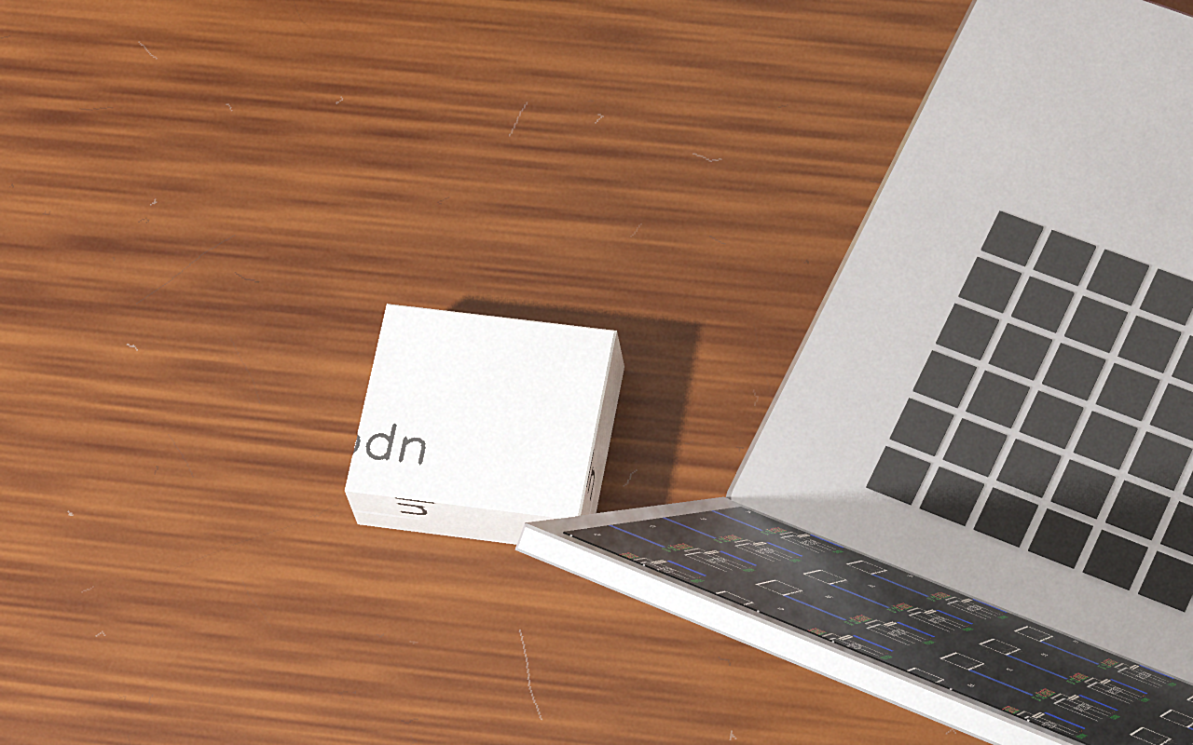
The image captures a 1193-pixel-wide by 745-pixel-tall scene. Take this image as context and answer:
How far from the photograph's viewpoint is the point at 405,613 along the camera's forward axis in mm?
1240

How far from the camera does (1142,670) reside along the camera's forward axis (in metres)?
1.17

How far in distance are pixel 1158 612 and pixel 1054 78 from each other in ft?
0.66

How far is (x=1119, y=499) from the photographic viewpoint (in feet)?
4.00

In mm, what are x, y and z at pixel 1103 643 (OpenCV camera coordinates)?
(161, 86, 1198)

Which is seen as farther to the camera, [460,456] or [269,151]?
[269,151]

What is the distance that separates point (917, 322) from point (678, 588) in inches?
10.33

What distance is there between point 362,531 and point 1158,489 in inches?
10.36

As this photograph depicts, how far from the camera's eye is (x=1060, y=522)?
1.22 metres

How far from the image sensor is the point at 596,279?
50.66 inches

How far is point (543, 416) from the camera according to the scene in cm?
123.4

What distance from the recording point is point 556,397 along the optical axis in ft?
4.06

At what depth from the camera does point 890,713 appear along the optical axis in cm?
120.7

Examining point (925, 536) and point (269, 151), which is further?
point (269, 151)

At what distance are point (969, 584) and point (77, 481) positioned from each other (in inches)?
11.96

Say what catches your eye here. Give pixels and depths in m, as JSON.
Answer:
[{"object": "box", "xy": [483, 424], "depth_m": 1.235}]

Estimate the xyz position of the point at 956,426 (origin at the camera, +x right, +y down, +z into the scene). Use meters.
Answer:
(0.118, 0.018, 1.236)
